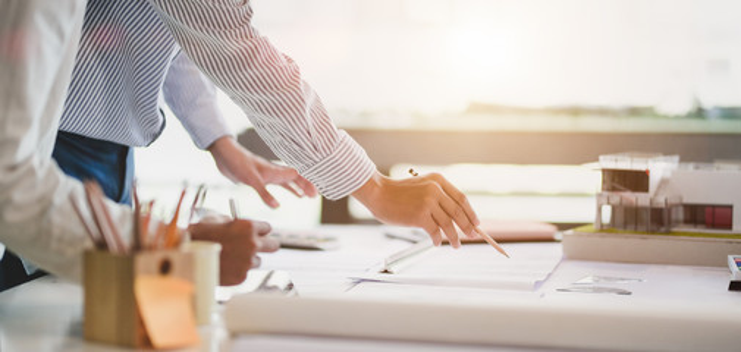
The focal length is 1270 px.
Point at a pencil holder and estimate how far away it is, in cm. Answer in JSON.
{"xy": [126, 299], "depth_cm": 132.4}
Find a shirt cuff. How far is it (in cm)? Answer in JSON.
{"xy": [341, 169], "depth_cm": 177.0}
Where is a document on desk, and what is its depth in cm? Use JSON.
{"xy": [476, 267], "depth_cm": 184.5}
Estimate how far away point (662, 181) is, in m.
1.999
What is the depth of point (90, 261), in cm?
134.6
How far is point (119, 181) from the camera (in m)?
2.006
